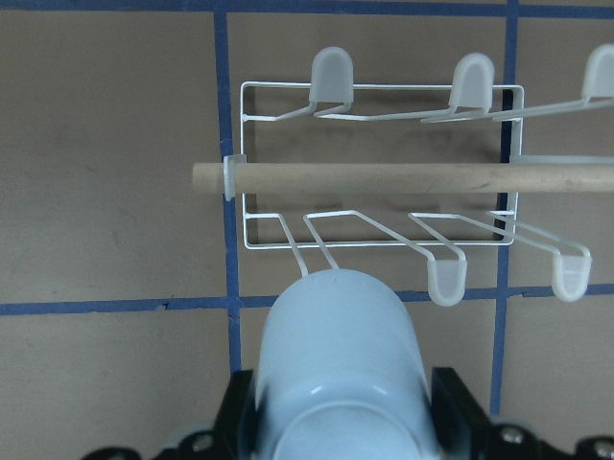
Tell me which of pixel [272, 431] and pixel [103, 418] sits nearer to the lens. Format: JSON Answer: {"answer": "pixel [272, 431]"}
Work out how far pixel [226, 250] is from the camera's viewpoint. Measure in centimetres. Format: JSON Answer: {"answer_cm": 37.5}
How far does pixel [88, 131] lie from the point of view of this shot? Measure in centimetres. Format: JSON Answer: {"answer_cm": 35.1}
What's the z-distance of pixel [380, 94] from the camera? Measure in centimetres. Format: JSON Answer: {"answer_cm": 36.4}
Could you estimate how far pixel [543, 340] is from the camera? Measure in centimetres. Format: JSON Answer: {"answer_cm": 41.3}
Checking: how far is pixel [88, 131] from pixel [548, 410]? Measure in centimetres. Format: JSON Answer: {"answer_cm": 48.0}
What distance is pixel [548, 410] from the camera at? Measure in centimetres. Format: JSON Answer: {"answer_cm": 42.5}
